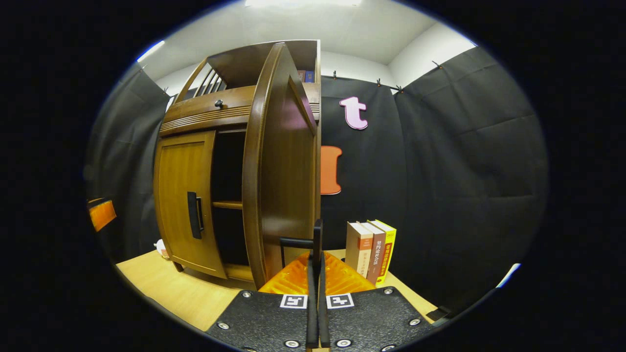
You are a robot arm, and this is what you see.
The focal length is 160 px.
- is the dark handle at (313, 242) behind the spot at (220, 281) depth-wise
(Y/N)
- N
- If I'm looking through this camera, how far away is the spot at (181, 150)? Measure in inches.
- Roughly 14.2 in from the viewpoint.
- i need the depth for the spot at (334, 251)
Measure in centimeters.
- About 88.3 cm.
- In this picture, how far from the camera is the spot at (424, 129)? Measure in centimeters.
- The spot at (424, 129) sits about 80.2 cm away.
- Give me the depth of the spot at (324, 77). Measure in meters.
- The camera is 0.979 m from the spot at (324, 77).
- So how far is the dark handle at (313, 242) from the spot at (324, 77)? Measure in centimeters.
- The distance is about 128.8 cm.
